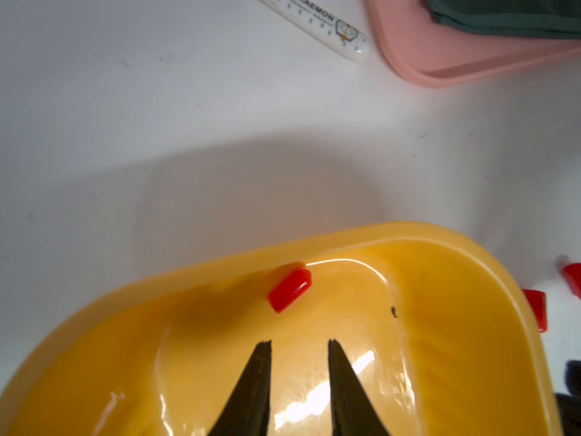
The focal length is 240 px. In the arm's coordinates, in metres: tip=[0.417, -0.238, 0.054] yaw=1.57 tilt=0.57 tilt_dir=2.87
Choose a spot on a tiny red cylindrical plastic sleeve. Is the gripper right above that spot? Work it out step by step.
Tiny red cylindrical plastic sleeve: pixel (297, 282)
Spot straight below the gripper: (288, 320)
Gap right in the image ≈ 0.003 m
Gap up in the image ≈ 0.020 m
Image right, in the arm's axes = (cos(yaw), sin(yaw)) = (cos(1.57), sin(1.57)) = (0.001, 1.000)
Image up, in the arm's axes = (-sin(yaw), cos(yaw)) = (-1.000, 0.001)
Move = gap right * image right + gap up * image up = 0.003 * (0.001, 1.000) + 0.020 * (-1.000, 0.001) = (-0.020, 0.003) m
Goal = tip + move = (0.417, -0.238) + (-0.020, 0.003) = (0.397, -0.235) m
Distance to move = sqrt((-0.020)^2 + 0.003^2) = 0.02022 m
Lined up (within 0.02 m)? 0.02022 >= 0.02, so no
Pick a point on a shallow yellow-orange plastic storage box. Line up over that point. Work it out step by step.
Shallow yellow-orange plastic storage box: pixel (137, 368)
Spot straight below the gripper: (288, 320)
Gap right in the image ≈ -0.071 m
Gap up in the image ≈ -0.014 m
Image right, in the arm's axes = (cos(yaw), sin(yaw)) = (cos(1.57), sin(1.57)) = (0.001, 1.000)
Image up, in the arm's axes = (-sin(yaw), cos(yaw)) = (-1.000, 0.001)
Move = gap right * image right + gap up * image up = -0.071 * (0.001, 1.000) + (-0.014) * (-1.000, 0.001) = (0.014, -0.071) m
Goal = tip + move = (0.417, -0.238) + (0.014, -0.071) = (0.431, -0.309) m
Distance to move = sqrt(0.014^2 + (-0.071)^2) = 0.072 m
Lined up before moving (within 0.02 m)? 0.072 >= 0.02, so no
